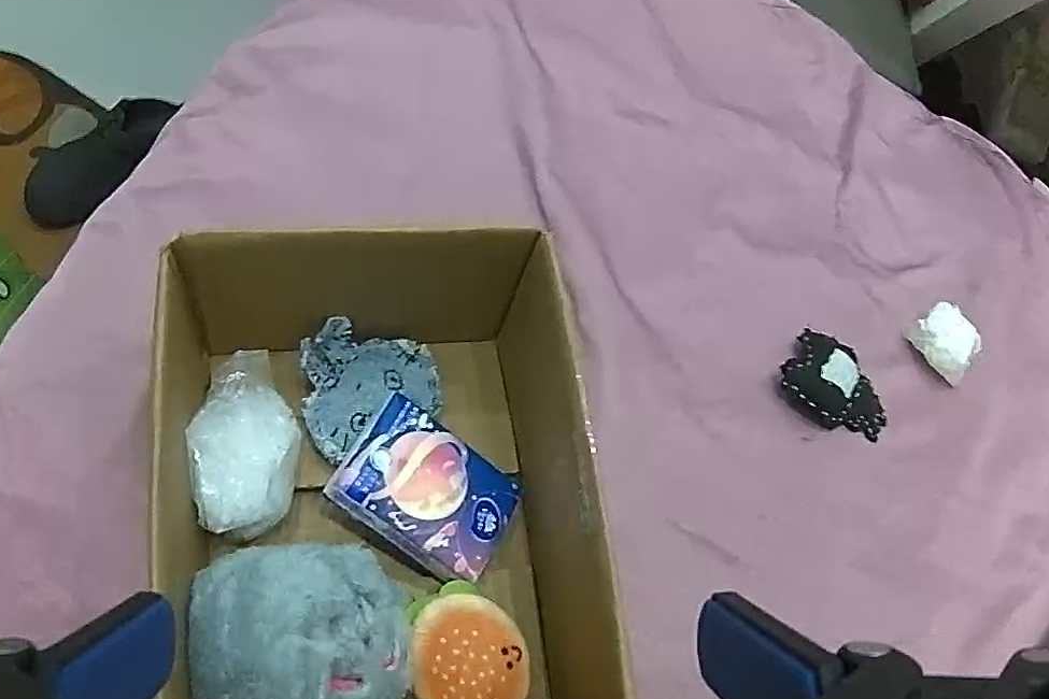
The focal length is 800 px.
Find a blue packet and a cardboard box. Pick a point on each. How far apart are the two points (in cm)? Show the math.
Blue packet: pixel (408, 480), depth ~ 32.5 cm
Cardboard box: pixel (486, 295), depth ~ 35.5 cm
Gap across the image ~ 8.6 cm
Depth gap = 35.5 - 32.5 = 3.0 cm
Distance = sqrt(gap across the image**2 + depth gap**2) = sqrt(8.6**2 + 3.0**2) = 9.1 cm
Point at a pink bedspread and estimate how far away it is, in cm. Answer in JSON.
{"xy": [731, 184], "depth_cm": 46.9}
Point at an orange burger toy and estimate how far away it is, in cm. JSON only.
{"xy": [468, 650], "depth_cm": 30.3}
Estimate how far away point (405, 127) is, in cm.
44.7
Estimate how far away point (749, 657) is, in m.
0.115
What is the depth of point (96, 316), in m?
0.369
